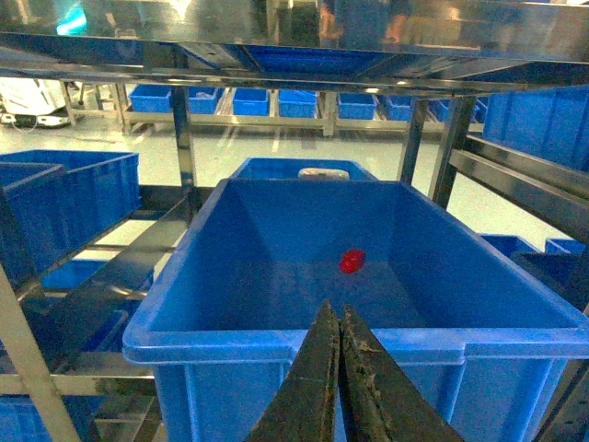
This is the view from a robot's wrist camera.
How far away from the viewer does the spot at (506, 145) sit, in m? 1.020 m
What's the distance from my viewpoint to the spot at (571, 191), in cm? 64.5 cm
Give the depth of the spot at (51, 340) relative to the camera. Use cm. 46.2 cm
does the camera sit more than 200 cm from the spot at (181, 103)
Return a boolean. false
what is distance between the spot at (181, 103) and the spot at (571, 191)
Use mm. 920 mm
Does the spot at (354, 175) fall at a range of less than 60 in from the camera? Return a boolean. true
